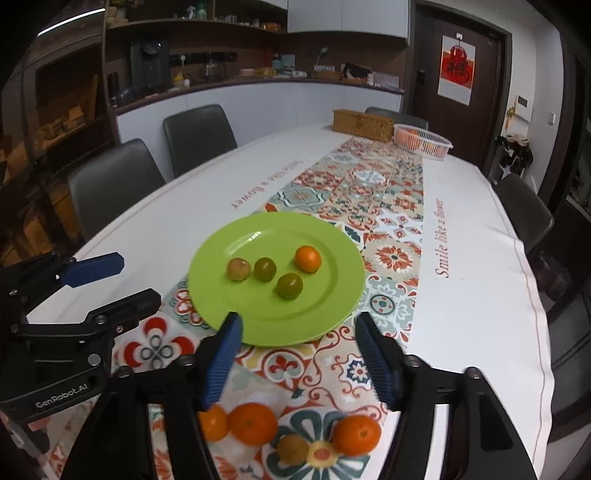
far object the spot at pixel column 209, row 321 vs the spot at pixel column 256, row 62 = the spot at pixel column 256, row 62
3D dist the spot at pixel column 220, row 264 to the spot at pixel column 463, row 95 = 2.41 meters
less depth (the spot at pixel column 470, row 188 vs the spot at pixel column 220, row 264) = the spot at pixel column 220, row 264
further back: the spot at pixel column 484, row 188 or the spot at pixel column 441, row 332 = the spot at pixel column 484, row 188
